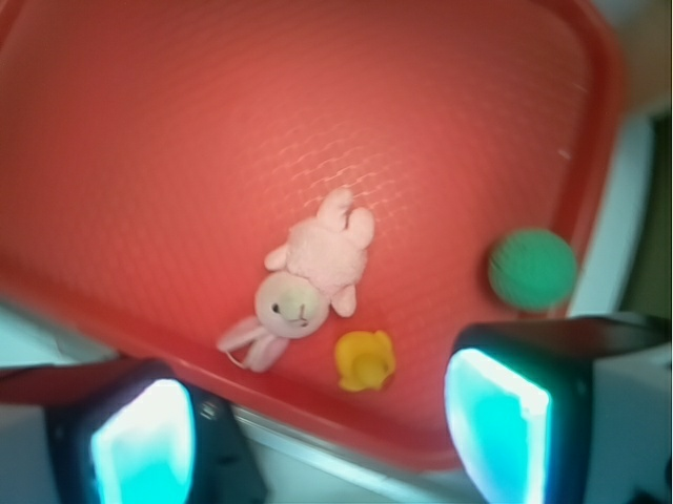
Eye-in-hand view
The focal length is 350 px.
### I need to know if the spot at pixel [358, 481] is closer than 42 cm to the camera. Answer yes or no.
Yes

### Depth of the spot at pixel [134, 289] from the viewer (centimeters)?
About 20.6 cm

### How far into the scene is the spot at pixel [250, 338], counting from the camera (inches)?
About 7.5 in

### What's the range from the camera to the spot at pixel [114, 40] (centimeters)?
About 20.7 cm

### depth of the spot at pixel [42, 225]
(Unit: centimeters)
About 20.7 cm

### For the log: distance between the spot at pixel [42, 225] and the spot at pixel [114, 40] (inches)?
About 5.0 in

